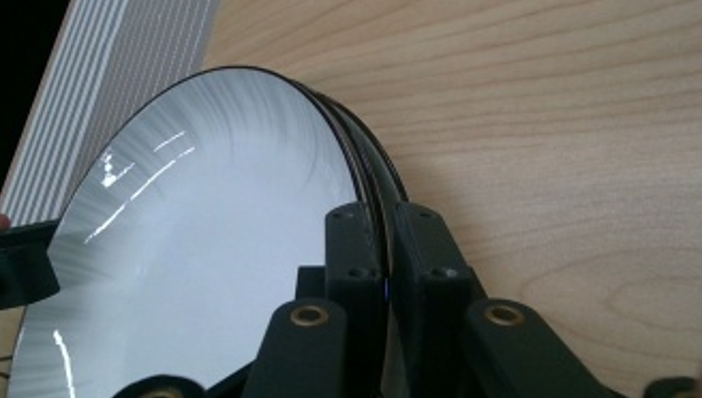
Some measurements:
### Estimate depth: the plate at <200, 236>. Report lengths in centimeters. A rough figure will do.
20

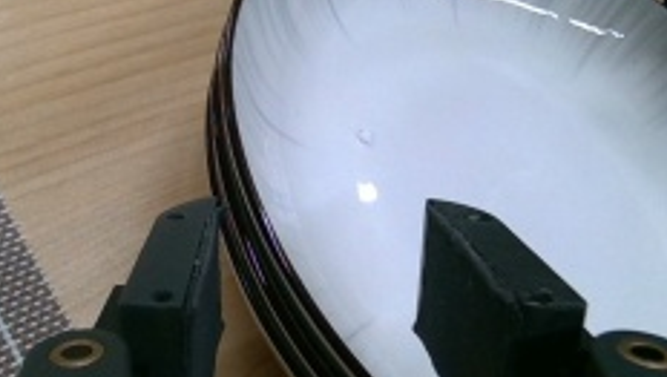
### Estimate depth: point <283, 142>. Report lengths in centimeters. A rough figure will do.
15

